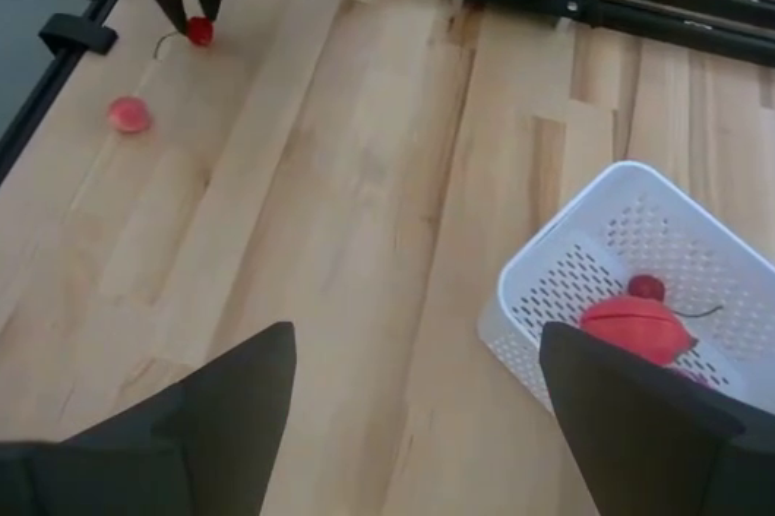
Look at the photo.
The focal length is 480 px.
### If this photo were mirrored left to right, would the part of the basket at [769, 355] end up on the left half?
Yes.

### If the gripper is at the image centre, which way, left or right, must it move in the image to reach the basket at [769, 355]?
Right.

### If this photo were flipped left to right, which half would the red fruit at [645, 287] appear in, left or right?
Left.

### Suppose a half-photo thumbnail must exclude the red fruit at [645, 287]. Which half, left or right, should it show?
Left.

